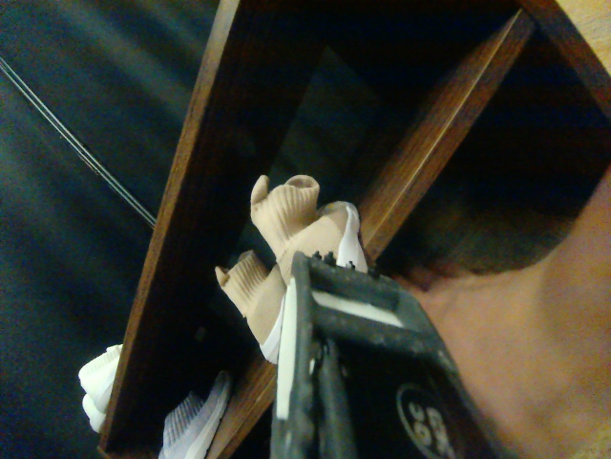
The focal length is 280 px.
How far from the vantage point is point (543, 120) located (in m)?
0.155

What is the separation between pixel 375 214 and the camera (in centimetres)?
17.0

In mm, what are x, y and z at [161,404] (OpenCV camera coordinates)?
(-146, 231, 332)

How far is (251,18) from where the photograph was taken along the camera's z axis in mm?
176

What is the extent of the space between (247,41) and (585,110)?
0.191 m

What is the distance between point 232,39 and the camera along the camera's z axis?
16.9 cm

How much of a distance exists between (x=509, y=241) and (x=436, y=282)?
0.071 m

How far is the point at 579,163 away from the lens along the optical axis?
0.161 m

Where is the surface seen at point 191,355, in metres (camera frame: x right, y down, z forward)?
(-0.122, 0.189, 0.363)

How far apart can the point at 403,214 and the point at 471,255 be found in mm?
139

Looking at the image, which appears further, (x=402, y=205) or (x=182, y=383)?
(x=182, y=383)

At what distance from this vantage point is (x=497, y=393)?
0.174 meters

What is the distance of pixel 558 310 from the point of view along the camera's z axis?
16.6 cm

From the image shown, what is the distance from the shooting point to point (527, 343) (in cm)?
17.3

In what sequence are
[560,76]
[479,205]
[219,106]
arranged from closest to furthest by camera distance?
1. [560,76]
2. [219,106]
3. [479,205]

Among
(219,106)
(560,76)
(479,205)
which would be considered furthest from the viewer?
(479,205)

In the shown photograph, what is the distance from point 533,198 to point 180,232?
0.282 meters

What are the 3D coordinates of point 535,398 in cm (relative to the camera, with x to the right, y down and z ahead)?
(14.6, 10.8, 15.6)

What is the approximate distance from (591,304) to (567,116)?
10.7cm

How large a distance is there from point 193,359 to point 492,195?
38.9 centimetres

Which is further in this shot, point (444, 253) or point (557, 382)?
point (444, 253)

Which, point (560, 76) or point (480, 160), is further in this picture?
point (480, 160)

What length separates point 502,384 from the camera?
17.4 centimetres
